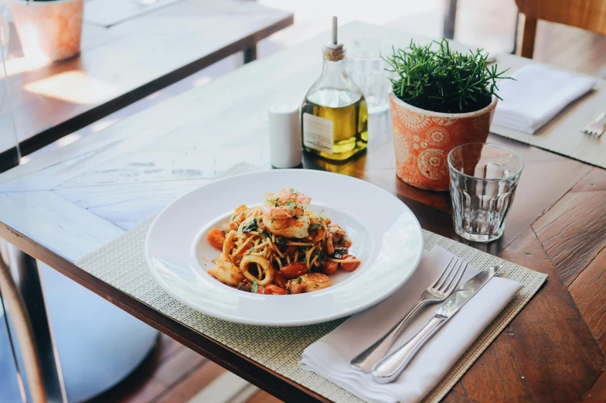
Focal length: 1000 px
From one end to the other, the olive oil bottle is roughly 180 millimetres.
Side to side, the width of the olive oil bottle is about 84 millimetres.
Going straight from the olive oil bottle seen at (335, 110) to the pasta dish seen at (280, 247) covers 251 millimetres.
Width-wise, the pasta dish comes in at 147 millimetres.
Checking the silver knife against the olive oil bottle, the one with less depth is the silver knife.
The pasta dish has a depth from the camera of 1067 millimetres.
